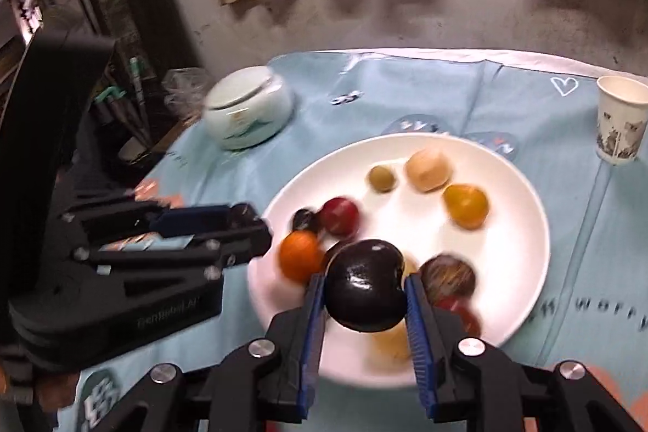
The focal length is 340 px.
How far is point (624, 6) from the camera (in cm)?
60.7
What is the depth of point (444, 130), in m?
0.393
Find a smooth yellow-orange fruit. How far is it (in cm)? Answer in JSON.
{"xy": [468, 208], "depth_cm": 27.2}
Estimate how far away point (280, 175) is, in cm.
40.2
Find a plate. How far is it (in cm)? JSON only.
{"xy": [507, 252], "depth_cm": 26.0}
